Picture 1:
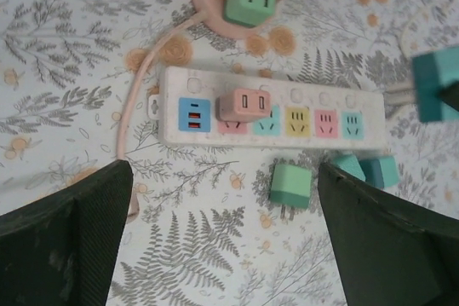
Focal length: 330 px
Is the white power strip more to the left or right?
right
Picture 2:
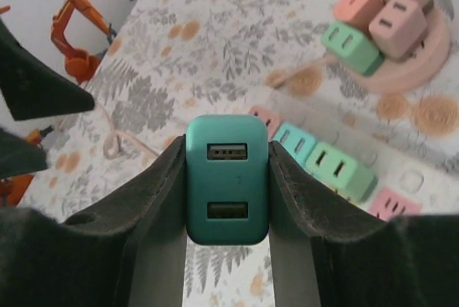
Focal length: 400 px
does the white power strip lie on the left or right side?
right
